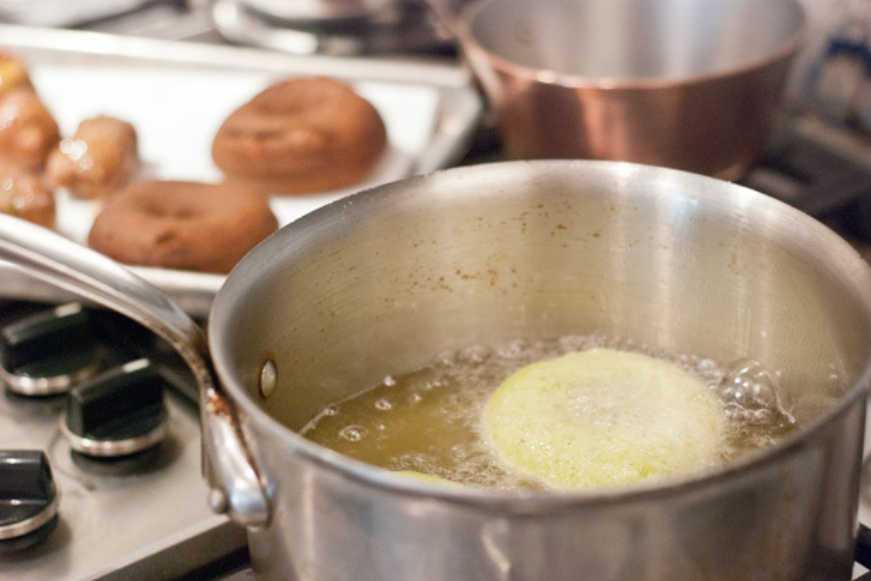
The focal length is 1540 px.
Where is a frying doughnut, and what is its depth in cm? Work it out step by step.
Pixel: (603, 419)
Edge pixels: (482, 419), (722, 419)
Apparent span = 722 - 482 = 240 px
Actual span ≈ 8.8 cm
Distance = focal length · actual span / apparent span = 1540 · 8.8 / 240 = 56.5 cm
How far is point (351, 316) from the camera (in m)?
0.593
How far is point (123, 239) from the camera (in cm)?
74.8
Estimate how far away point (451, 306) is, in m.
0.615
